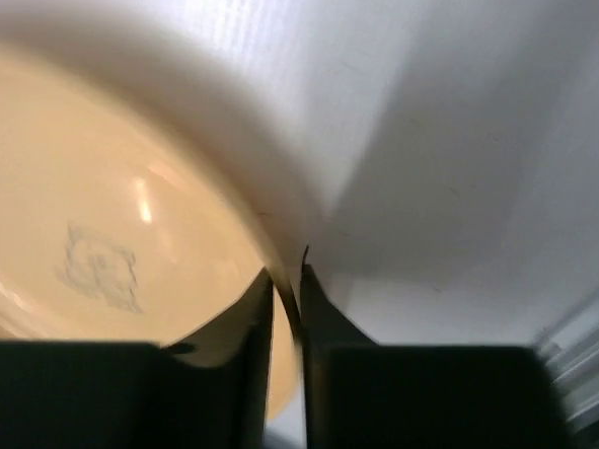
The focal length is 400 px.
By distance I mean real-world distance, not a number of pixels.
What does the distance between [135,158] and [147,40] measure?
40mm

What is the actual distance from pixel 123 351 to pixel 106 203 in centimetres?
13.3

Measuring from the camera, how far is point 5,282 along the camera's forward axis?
196mm

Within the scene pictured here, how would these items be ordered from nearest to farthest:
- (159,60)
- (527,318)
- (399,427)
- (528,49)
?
(399,427), (528,49), (159,60), (527,318)

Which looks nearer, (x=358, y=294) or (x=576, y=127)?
(x=576, y=127)

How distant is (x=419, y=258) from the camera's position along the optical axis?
0.136 metres

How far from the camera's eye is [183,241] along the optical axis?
0.153 m

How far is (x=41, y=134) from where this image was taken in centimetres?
14.1

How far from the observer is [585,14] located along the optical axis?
0.285 feet

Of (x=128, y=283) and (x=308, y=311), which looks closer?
(x=308, y=311)

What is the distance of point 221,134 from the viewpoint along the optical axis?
0.126 metres

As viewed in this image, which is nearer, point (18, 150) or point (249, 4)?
point (249, 4)

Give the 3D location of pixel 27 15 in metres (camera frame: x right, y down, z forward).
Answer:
(-0.079, -0.061, 0.117)

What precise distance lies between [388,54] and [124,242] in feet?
0.401

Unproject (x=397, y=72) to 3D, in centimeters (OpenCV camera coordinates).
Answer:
(2.6, -4.0, 10.3)

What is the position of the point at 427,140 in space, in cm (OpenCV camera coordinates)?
(3.6, -2.4, 11.2)

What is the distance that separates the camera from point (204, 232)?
148 millimetres

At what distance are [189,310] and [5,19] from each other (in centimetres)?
12.0

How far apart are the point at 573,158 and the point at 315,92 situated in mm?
72

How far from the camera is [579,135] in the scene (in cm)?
10.1

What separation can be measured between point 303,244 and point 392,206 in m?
0.036

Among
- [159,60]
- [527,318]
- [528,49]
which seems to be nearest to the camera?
[528,49]

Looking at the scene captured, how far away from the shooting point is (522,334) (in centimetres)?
14.5
